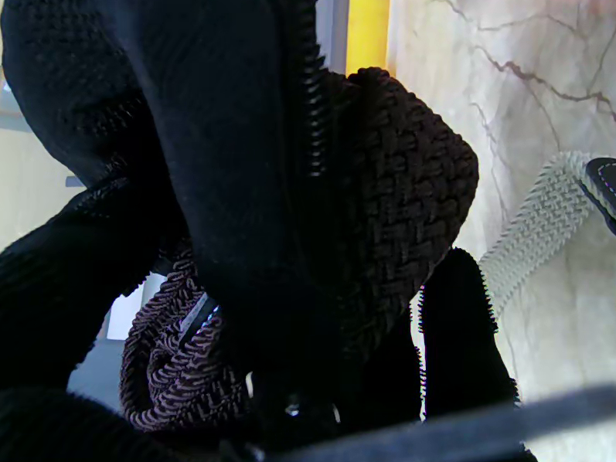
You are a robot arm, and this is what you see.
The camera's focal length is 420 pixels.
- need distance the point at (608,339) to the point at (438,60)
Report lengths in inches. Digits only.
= 11.5
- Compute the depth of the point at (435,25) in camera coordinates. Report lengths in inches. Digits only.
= 16.2
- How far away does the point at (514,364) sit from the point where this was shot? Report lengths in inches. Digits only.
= 10.0
